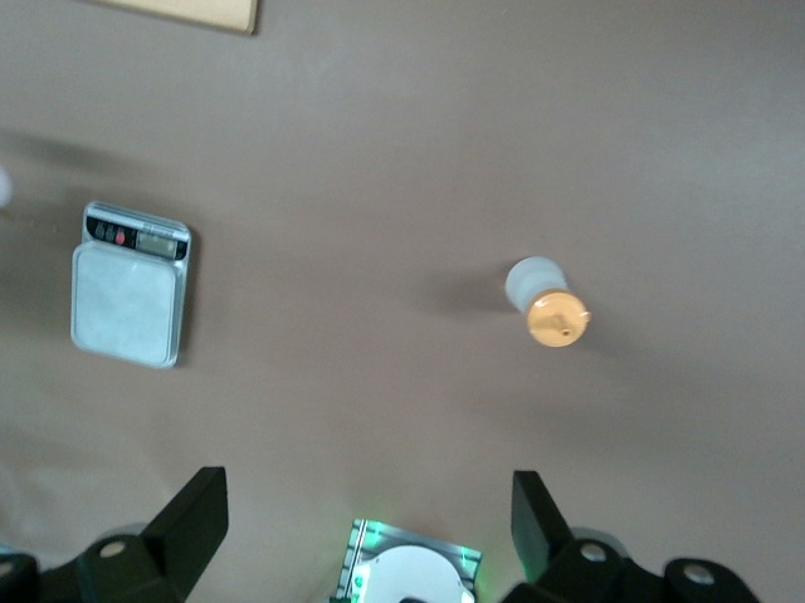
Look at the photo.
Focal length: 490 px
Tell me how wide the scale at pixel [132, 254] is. 15.0 centimeters
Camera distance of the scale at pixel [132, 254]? 62.6 centimeters
